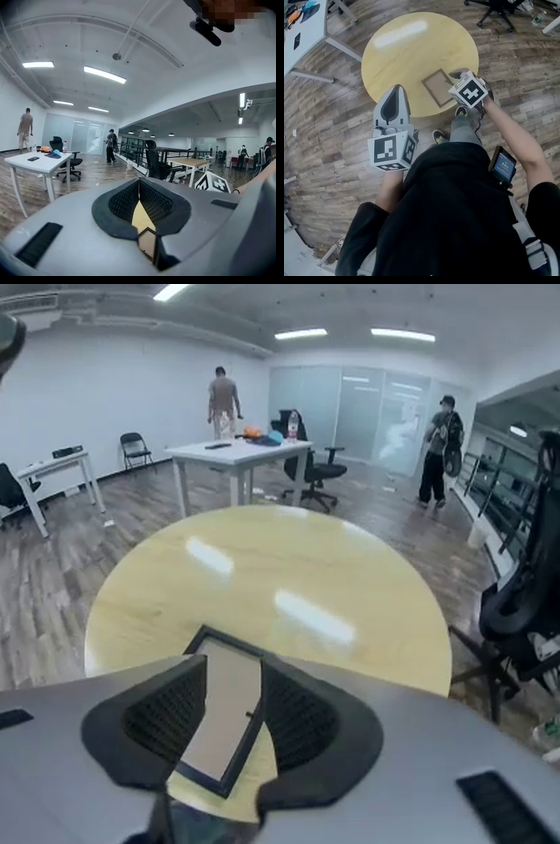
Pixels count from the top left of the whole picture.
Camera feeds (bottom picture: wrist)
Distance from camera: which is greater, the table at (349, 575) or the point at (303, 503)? the point at (303, 503)
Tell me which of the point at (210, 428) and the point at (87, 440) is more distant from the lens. the point at (210, 428)
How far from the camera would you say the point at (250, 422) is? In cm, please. 534 cm
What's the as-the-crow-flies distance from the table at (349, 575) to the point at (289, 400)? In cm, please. 663 cm
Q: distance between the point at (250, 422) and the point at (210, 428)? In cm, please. 156 cm
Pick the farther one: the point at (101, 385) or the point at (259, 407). the point at (259, 407)
